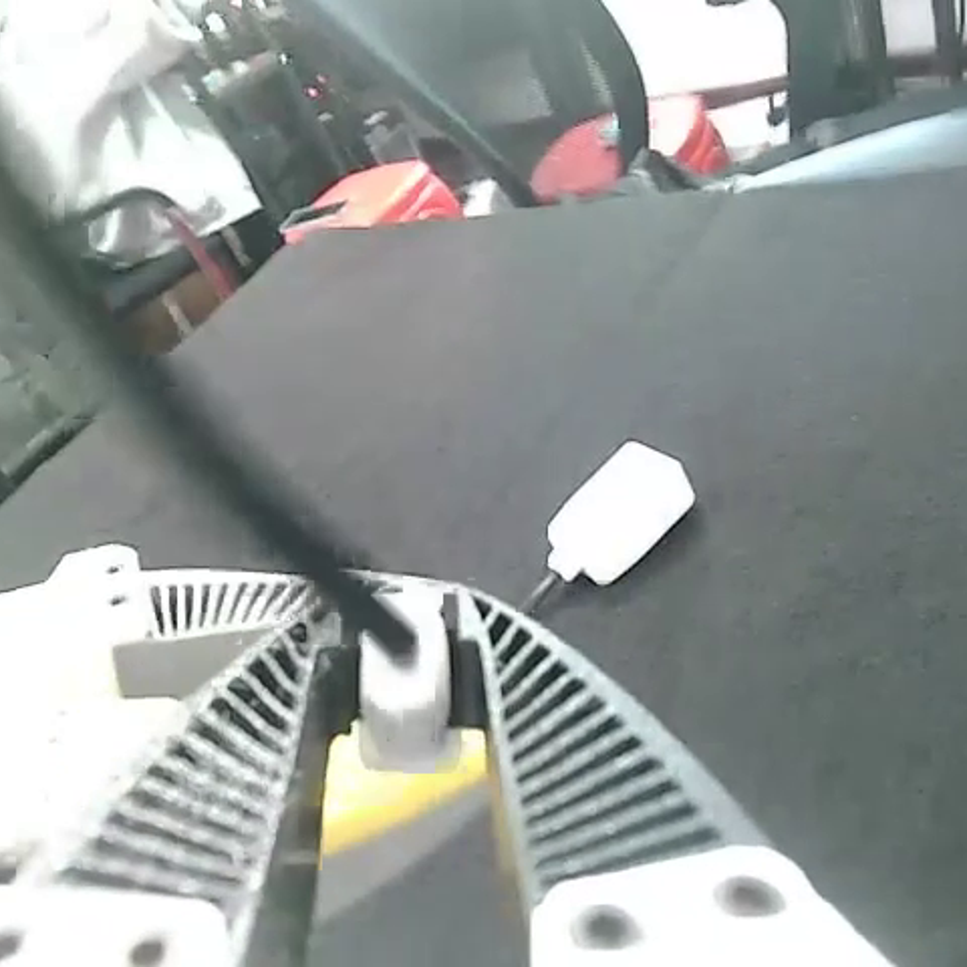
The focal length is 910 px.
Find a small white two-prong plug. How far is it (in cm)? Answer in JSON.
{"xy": [405, 681], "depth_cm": 11.5}
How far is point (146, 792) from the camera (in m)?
0.087
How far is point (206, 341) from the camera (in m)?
0.645
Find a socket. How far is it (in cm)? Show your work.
Location: (623, 510)
Edges: (558, 576), (676, 457)
Span in the image = sqrt((676 - 558)**2 + (576 - 457)**2) = 168 px
Real span ~ 5.9 cm
Distance from the camera = focal length * real span / span in the image = 910 * 5.9 / 168 = 32.0 cm
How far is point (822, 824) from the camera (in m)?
0.227
